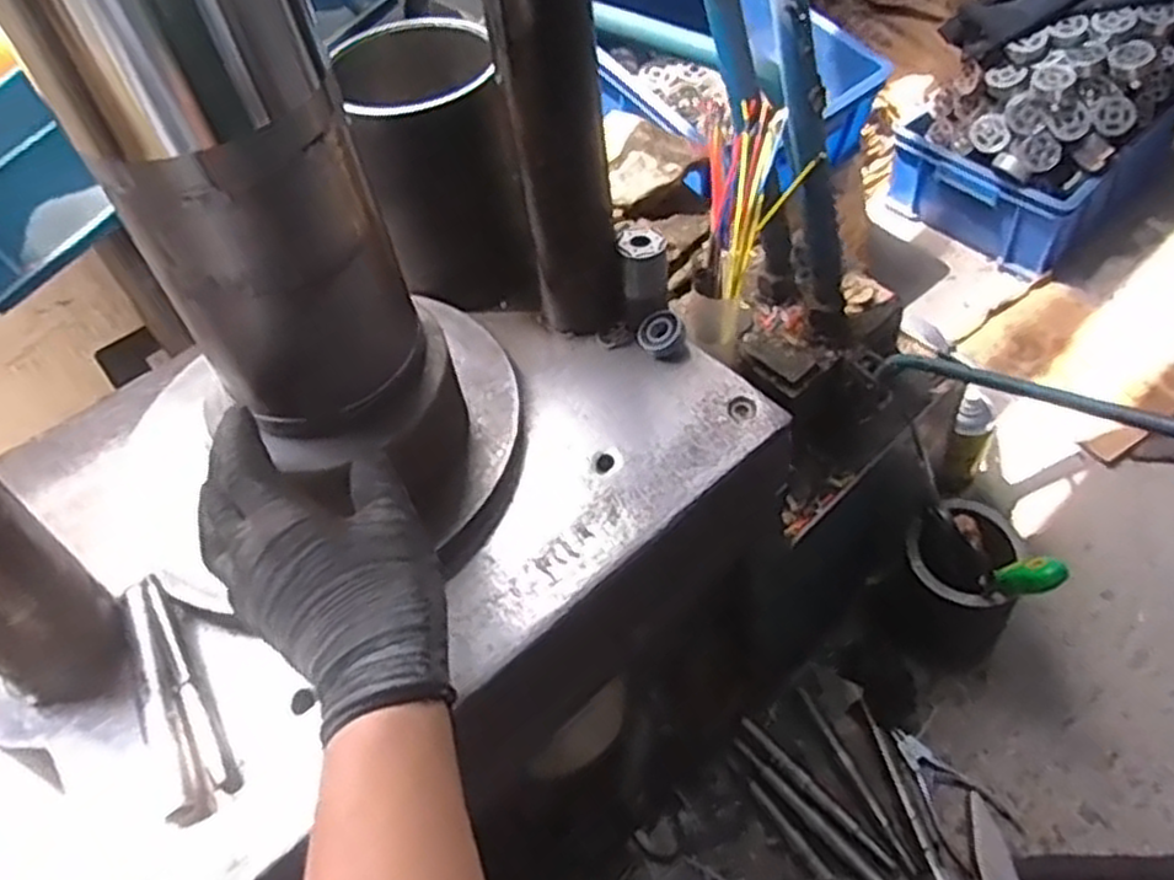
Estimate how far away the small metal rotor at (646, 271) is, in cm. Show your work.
Opposite edges: (626, 226), (639, 326)
Real size ≈ 7.5 cm
Apparent size = √((639 − 626)² + (326 − 226)²) = 101 px
Focal length ≈ 880 px
Distance from the camera = focal length × real size ÷ apparent size = 880 × 7.5 ÷ 101 = 65.3 cm
